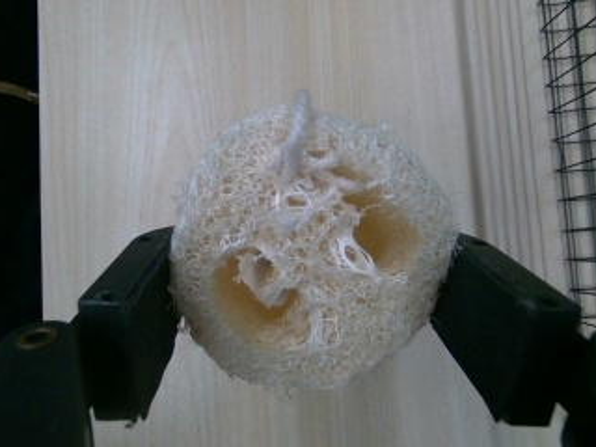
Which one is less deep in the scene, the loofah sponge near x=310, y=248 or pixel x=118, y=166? Going with the loofah sponge near x=310, y=248.
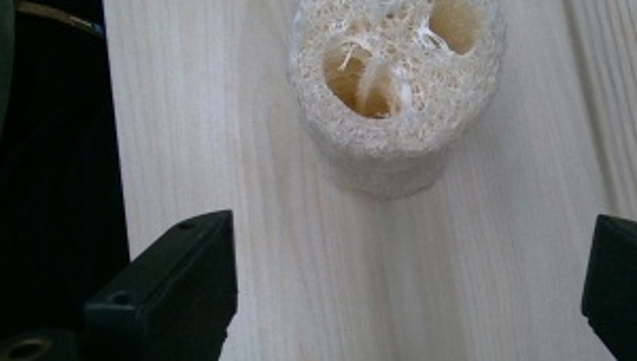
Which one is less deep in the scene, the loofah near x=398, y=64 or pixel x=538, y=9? Going with the loofah near x=398, y=64.
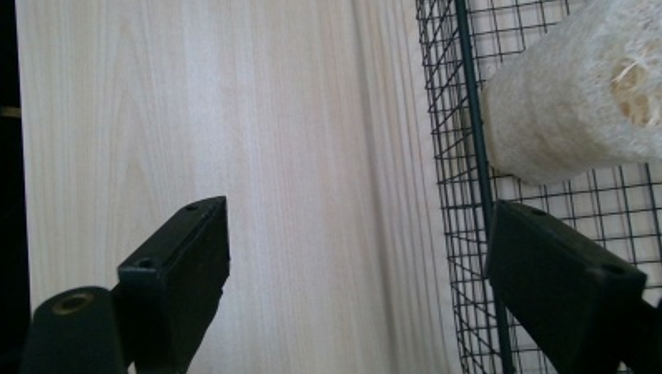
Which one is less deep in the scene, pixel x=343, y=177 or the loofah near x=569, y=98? Going with the loofah near x=569, y=98.
